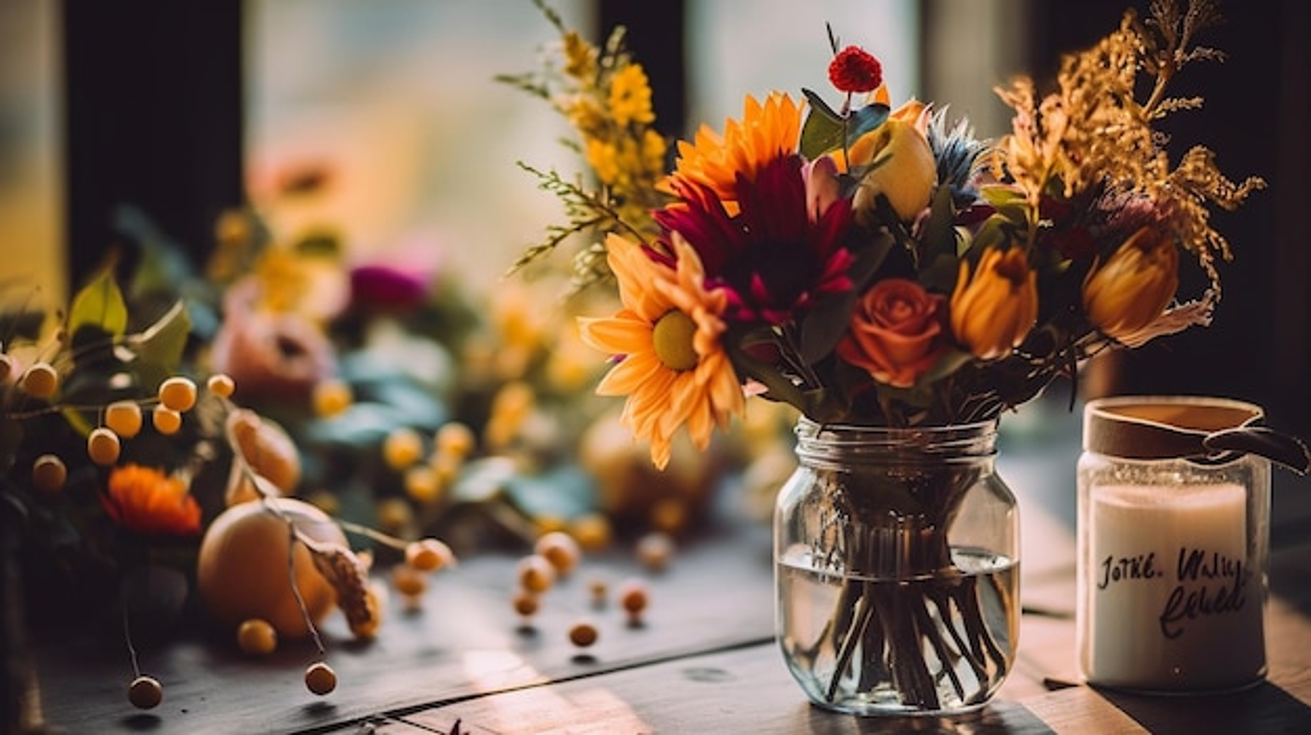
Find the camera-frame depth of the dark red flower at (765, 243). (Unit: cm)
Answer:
approx. 97.4 cm
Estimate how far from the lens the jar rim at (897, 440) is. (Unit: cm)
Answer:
approx. 99.6 cm
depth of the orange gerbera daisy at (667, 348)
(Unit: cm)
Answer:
approx. 96.7 cm
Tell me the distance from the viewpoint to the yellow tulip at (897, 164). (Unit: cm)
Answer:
approx. 97.4 cm
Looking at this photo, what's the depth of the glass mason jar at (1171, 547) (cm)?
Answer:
approx. 103.3 cm
